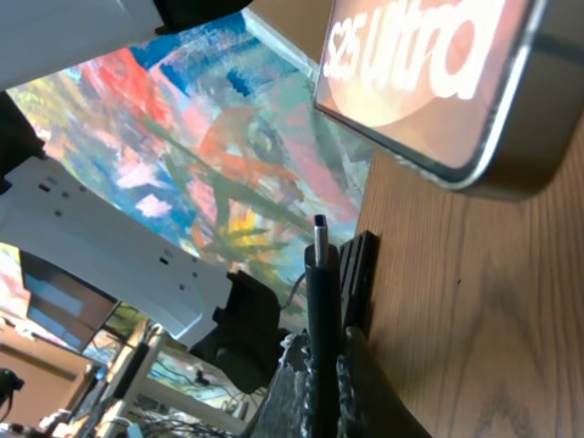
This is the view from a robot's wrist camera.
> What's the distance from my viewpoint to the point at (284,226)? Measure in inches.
48.0 in
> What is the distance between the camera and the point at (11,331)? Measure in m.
3.138 m
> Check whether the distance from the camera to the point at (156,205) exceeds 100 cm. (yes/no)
yes
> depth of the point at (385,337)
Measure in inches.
16.6 in
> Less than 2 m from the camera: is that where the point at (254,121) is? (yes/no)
yes
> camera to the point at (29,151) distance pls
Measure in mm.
305 mm
